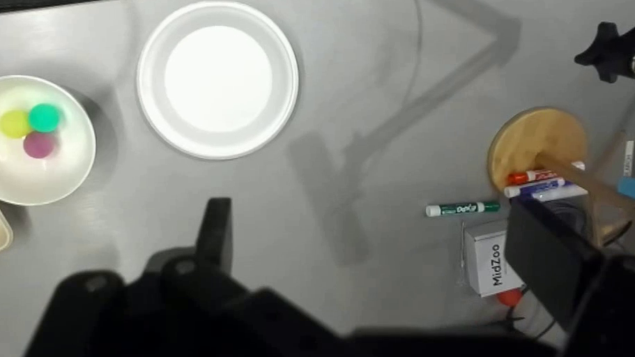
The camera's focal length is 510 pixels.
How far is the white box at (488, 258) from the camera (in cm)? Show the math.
True size ~ 11.8 cm
Edges: (479, 225), (499, 293)
Size in pixels = sqrt((499 - 479)**2 + (293 - 225)**2) = 71 px
Distance = focal length * true size / size in pixels = 510 * 11.8 / 71 = 84.8 cm
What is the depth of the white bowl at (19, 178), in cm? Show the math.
True size ~ 17.2 cm
Edges: (24, 75), (24, 206)
Size in pixels = 206 - 75 = 131 px
Distance = focal length * true size / size in pixels = 510 * 17.2 / 131 = 67.0 cm
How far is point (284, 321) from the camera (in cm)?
9.0
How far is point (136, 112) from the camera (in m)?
0.737
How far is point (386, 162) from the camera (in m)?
0.799
